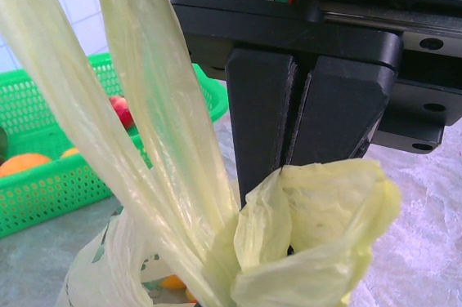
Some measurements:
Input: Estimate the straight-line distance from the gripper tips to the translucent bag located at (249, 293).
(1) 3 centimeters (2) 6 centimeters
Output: (1)
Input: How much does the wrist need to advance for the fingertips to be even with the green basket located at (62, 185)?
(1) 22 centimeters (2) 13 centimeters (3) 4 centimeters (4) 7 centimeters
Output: (1)
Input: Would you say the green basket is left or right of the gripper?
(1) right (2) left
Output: (2)
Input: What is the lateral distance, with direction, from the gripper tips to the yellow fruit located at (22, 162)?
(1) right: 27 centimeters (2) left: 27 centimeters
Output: (2)
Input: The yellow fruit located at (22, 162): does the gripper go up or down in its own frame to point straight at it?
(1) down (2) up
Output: (1)
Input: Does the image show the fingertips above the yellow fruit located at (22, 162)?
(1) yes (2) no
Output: (2)
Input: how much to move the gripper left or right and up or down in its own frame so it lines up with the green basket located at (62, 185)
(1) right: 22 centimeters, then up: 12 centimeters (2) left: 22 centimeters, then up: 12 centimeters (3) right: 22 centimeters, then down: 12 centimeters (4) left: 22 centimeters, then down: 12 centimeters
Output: (4)
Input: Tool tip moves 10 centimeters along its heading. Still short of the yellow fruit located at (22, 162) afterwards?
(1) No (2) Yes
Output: (2)
